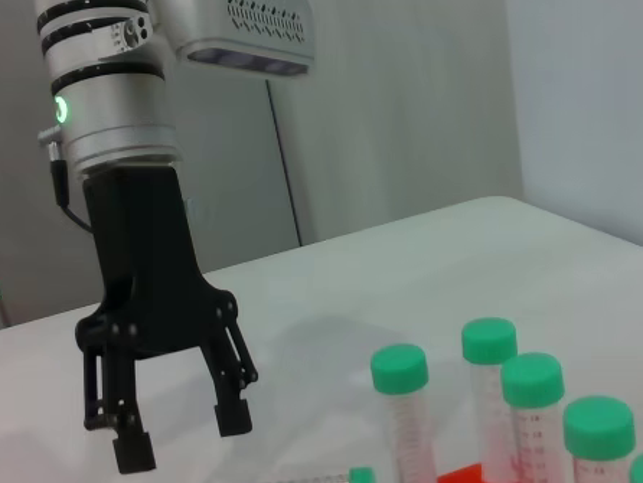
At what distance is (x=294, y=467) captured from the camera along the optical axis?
0.514m

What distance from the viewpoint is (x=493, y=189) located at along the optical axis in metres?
1.100

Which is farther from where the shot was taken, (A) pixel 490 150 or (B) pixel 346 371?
(A) pixel 490 150

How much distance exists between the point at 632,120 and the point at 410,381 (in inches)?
19.71

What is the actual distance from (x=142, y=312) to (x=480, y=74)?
2.396ft

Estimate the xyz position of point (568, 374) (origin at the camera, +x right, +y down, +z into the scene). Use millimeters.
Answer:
(160, 86, 561)

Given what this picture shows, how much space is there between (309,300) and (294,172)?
1.119 metres

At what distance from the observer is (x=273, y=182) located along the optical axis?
1925mm

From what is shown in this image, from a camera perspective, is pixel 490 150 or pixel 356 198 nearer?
pixel 490 150

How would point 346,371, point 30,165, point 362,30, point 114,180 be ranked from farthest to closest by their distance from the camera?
point 30,165 → point 362,30 → point 346,371 → point 114,180

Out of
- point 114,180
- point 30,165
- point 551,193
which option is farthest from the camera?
point 30,165

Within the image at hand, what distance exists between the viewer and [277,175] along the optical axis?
6.304 feet

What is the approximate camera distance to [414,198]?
4.381 feet

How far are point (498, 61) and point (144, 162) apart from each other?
672 millimetres

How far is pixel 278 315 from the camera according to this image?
0.746m

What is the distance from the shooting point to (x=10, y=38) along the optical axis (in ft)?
5.865

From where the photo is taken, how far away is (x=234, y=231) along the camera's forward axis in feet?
6.371

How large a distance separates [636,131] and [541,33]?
150mm

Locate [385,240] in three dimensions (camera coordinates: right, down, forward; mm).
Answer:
(65, -1, 887)

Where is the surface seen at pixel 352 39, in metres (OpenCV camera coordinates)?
(0.049, -0.321, 1.384)

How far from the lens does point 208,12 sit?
0.397 metres

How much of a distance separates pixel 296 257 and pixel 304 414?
12.96 inches

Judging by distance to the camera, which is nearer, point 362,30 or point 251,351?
point 251,351
